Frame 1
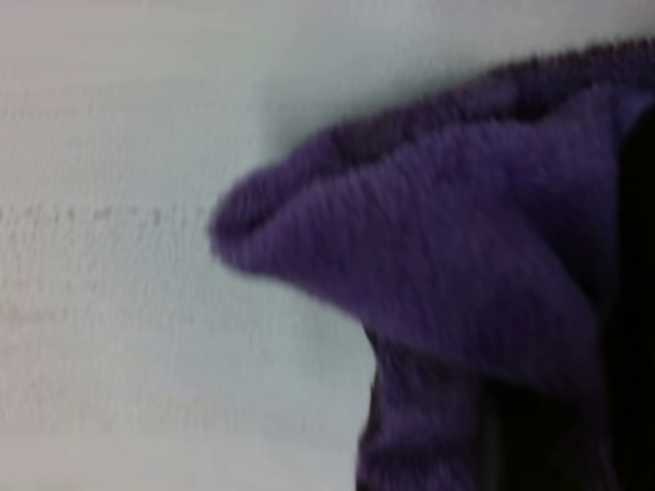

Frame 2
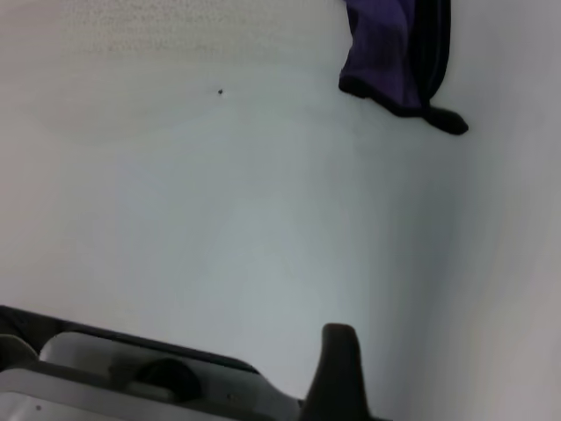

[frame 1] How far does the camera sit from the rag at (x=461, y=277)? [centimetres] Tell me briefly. 11.0 cm or so.
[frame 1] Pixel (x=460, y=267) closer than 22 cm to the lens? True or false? true
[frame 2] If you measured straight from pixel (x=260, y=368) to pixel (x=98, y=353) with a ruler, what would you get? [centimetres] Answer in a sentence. The distance is about 15.5 cm.
